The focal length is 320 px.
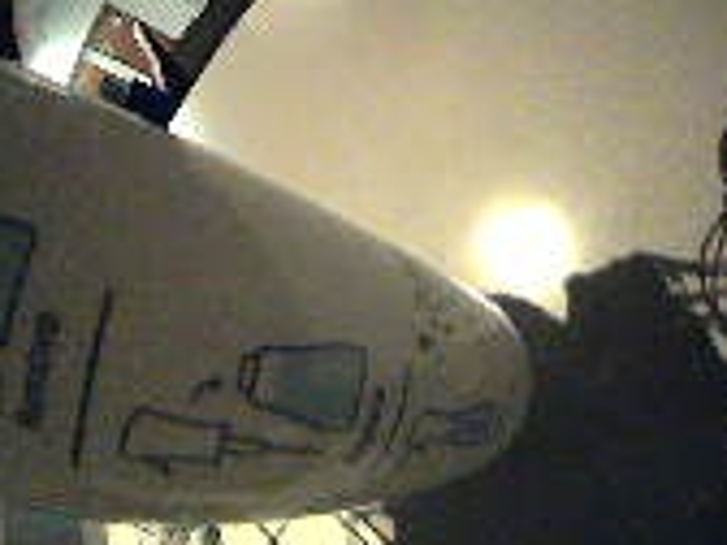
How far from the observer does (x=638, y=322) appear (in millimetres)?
80

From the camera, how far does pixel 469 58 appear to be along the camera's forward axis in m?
0.138

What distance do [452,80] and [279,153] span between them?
13.6 centimetres

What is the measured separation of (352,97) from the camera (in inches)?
7.35

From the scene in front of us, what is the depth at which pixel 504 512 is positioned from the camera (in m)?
0.091

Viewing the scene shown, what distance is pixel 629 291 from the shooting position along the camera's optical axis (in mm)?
84

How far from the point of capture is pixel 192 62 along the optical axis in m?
3.738

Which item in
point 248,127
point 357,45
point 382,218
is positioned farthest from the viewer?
point 248,127

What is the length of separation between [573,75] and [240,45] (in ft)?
1.457

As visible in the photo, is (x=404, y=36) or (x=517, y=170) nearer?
(x=517, y=170)

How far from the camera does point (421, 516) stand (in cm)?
10.8

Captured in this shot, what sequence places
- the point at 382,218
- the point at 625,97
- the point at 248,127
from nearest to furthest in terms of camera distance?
the point at 625,97
the point at 382,218
the point at 248,127

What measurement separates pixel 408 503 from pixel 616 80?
0.185 m

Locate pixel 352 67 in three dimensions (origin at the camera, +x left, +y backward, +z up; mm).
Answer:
(6, -195, 138)

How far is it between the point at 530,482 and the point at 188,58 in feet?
17.867

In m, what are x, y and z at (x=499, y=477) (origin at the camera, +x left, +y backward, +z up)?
(-0.047, -0.095, -0.070)

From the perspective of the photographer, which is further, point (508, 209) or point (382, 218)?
point (382, 218)

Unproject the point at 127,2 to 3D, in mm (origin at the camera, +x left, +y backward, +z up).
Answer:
(3725, -3307, 4319)

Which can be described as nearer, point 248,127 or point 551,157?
point 551,157

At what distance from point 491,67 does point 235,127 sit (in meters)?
0.257

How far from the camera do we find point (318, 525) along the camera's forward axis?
0.133 metres

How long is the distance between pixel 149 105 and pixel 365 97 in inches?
66.27

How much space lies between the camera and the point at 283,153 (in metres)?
0.222
